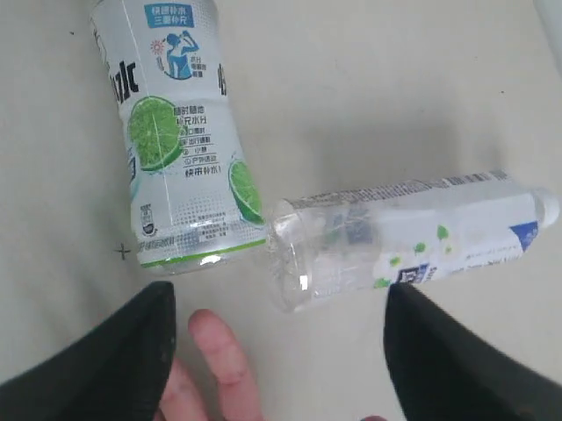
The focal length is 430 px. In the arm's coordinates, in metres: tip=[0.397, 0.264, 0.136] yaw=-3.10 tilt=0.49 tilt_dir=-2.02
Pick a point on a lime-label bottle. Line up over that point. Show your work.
Lime-label bottle: at (179, 148)
Where the gripper would land: (215, 263)
Gap right in the picture ≈ -0.026 m
Gap up in the picture ≈ 0.061 m
Picture right, in the arm's axes = (cos(yaw), sin(yaw)) = (cos(-3.10), sin(-3.10)) = (-0.999, -0.042)
Picture up, in the arm's axes = (-sin(yaw), cos(yaw)) = (0.042, -0.999)
Move = gap right * picture right + gap up * picture up = -0.026 * (-0.999, -0.042) + 0.061 * (0.042, -0.999) = (0.029, -0.060) m
New position = tip + move = (0.397, 0.264) + (0.029, -0.060) = (0.426, 0.204) m
Distance to move = sqrt(0.029^2 + (-0.060)^2) = 0.067 m
Already lined up (within 0.02 m)? 0.067 >= 0.02, so no
